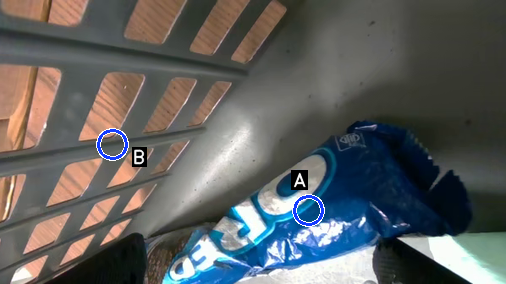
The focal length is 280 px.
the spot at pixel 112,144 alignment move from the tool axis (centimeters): left by 5, up by 3
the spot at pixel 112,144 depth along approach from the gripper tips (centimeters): 2
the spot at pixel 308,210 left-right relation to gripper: right
